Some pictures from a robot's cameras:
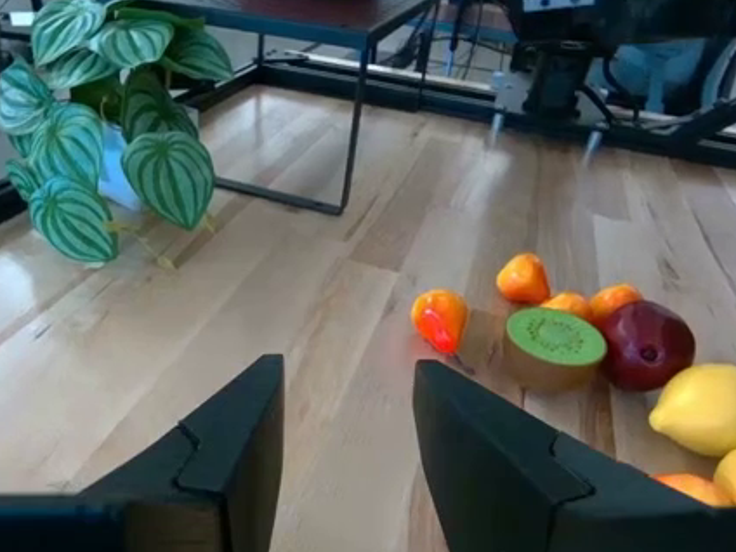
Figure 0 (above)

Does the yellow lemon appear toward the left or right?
Right
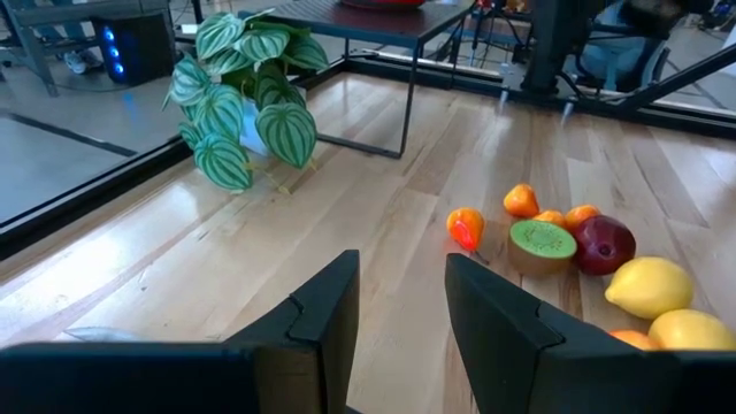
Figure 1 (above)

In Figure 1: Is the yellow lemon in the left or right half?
Right
